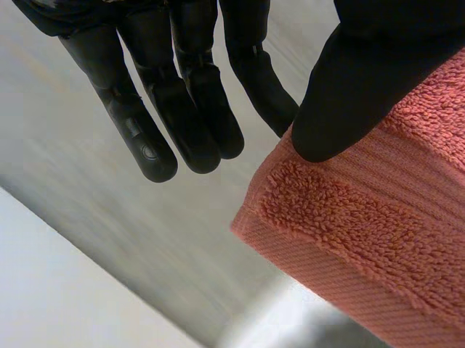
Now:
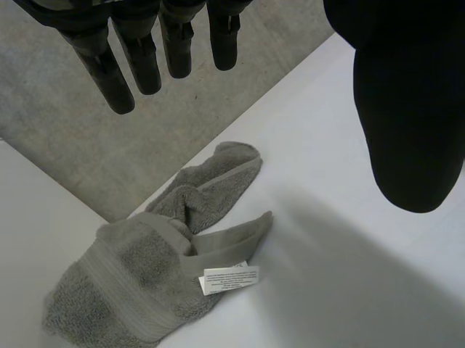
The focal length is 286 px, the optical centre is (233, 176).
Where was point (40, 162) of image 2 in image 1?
[125, 274]
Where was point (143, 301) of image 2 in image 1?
out of view
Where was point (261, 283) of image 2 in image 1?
out of view
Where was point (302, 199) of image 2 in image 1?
out of view
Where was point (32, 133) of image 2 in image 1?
[118, 246]
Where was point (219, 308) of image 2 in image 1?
out of view
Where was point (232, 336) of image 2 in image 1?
out of view
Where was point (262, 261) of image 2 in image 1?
out of view
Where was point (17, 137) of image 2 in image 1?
[105, 252]
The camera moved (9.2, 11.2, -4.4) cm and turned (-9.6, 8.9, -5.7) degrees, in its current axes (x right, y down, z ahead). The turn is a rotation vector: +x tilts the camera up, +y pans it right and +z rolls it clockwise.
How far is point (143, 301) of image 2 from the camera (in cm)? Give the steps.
Same point in image 1: out of view, so can't triangulate
Depth by eye: about 28.7 cm
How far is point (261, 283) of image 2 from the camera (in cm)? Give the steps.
Same point in image 1: out of view, so can't triangulate
Depth by eye: about 23.7 cm
